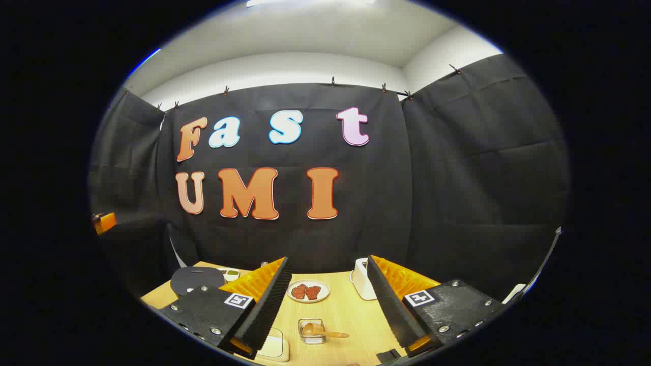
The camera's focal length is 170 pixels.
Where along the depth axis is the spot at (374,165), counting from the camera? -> Estimated at 941 mm.
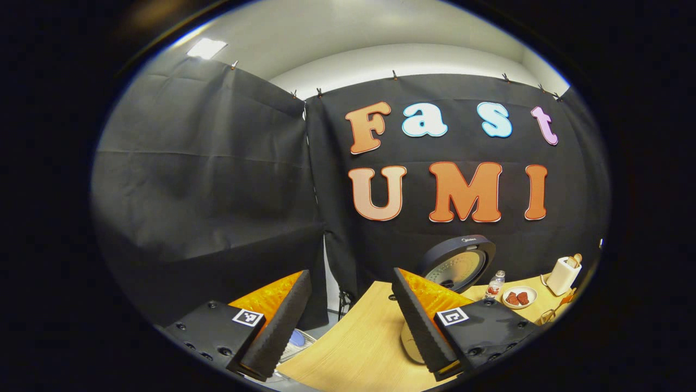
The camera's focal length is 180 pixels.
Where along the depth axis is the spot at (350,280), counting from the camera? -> Estimated at 1116 mm.
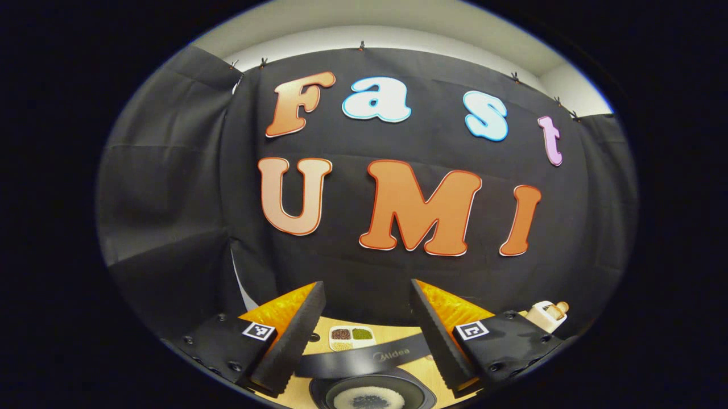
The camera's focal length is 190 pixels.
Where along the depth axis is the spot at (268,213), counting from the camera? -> Estimated at 651 mm.
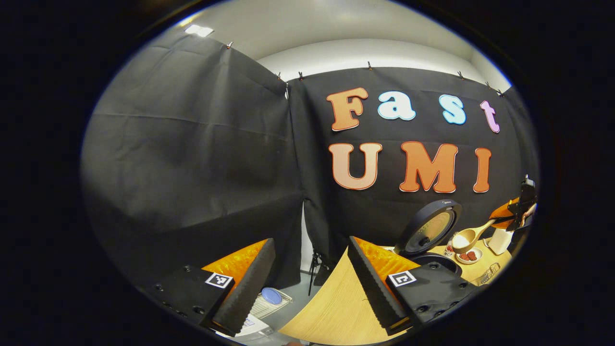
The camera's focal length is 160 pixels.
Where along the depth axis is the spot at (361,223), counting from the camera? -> Estimated at 901 mm.
